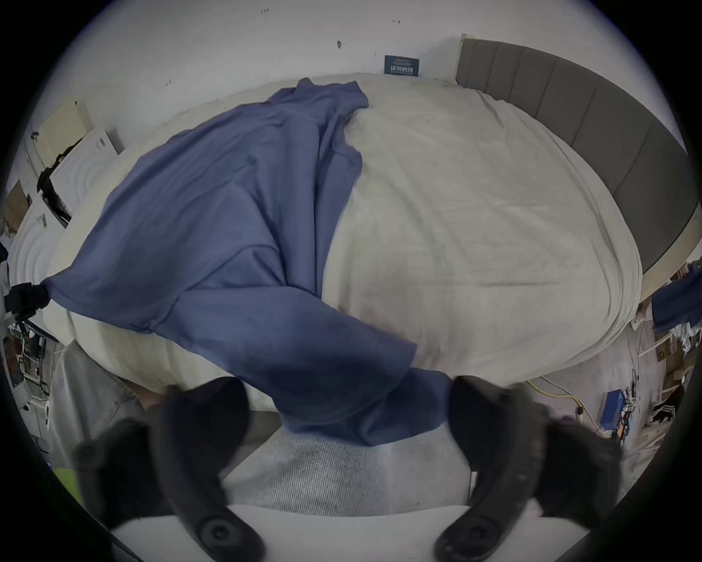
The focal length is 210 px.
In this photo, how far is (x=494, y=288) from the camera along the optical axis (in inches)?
5.35

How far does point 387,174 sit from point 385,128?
0.124m

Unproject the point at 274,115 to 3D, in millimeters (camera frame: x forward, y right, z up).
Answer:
(260, -129, 278)

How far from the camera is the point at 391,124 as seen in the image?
250mm

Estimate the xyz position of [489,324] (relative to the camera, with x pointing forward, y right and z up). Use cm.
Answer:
(12.6, 9.9, -3.0)

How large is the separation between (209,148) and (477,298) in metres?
0.409

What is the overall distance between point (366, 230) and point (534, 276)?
0.518ft

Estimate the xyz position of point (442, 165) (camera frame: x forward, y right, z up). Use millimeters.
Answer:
(202, 107, 136)

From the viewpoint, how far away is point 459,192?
181mm

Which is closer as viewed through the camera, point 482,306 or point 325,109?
point 482,306

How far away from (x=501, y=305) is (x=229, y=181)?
0.288 meters

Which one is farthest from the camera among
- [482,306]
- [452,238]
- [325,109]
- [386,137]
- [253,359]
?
[325,109]

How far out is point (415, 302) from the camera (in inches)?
5.24

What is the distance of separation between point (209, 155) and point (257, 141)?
8.6 centimetres

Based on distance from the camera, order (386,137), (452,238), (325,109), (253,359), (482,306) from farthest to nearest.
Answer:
(325,109), (386,137), (452,238), (482,306), (253,359)

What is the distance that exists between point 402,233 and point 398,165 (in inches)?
3.78

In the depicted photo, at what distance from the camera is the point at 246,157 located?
8.24 inches

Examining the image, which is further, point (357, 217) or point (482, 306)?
point (357, 217)

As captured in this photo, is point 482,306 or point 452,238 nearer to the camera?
point 482,306

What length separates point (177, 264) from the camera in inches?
5.76

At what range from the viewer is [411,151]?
0.698ft

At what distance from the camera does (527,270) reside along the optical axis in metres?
0.141

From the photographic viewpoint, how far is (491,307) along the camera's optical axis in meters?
0.130
